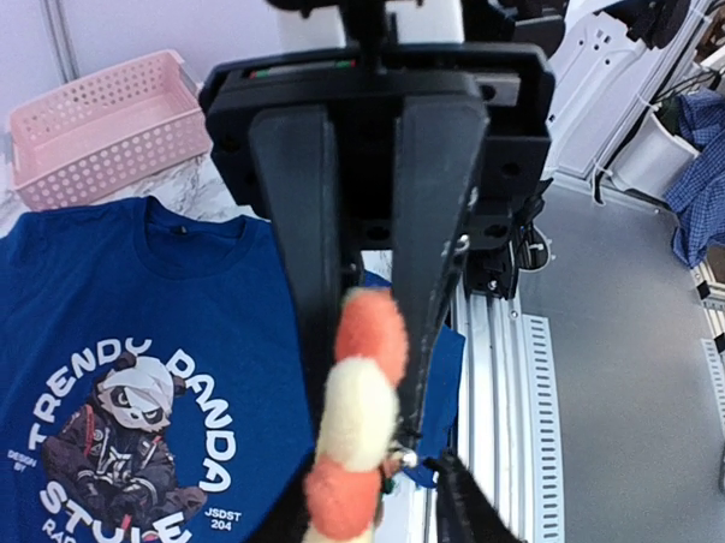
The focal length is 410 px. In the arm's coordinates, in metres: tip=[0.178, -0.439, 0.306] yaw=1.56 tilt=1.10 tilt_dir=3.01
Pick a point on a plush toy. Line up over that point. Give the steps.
Plush toy: at (343, 484)
Going straight down, the gripper lands at: (382, 467)
Offset right in the image ≈ -0.015 m
Offset up in the image ≈ -0.008 m
Image right, in the arm's axes = (cos(yaw), sin(yaw)) = (cos(1.56), sin(1.56)) = (0.011, 1.000)
Image up, in the arm's axes = (-sin(yaw), cos(yaw)) = (-1.000, 0.011)
Move = offset right × image right + offset up × image up = -0.015 × (0.011, 1.000) + (-0.008) × (-1.000, 0.011) = (0.008, -0.015) m
Target = tip + move = (0.178, -0.439) + (0.008, -0.015) = (0.186, -0.454) m
Distance to move = √(0.008² + (-0.015)²) = 0.017 m
Lined up to begin with (within 0.02 m)? 0.017 < 0.02, so yes
